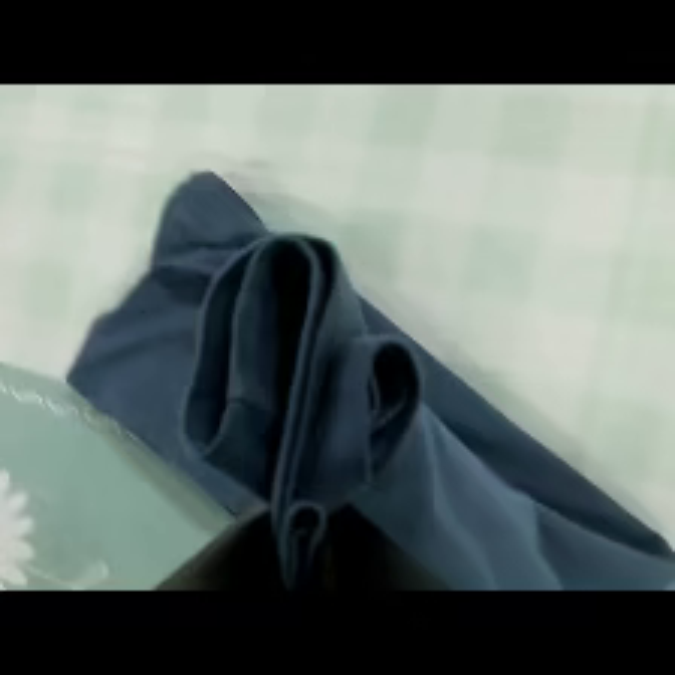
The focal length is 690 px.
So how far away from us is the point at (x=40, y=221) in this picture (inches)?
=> Approximately 20.9 inches.
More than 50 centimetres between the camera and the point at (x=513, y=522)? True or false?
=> False.
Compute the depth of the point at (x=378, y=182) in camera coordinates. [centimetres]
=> Approximately 43.2 centimetres.
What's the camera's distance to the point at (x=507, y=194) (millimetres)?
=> Approximately 403 millimetres.
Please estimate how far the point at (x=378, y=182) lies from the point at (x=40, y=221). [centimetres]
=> Approximately 26.6 centimetres.
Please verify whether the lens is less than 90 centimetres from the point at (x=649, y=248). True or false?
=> True.
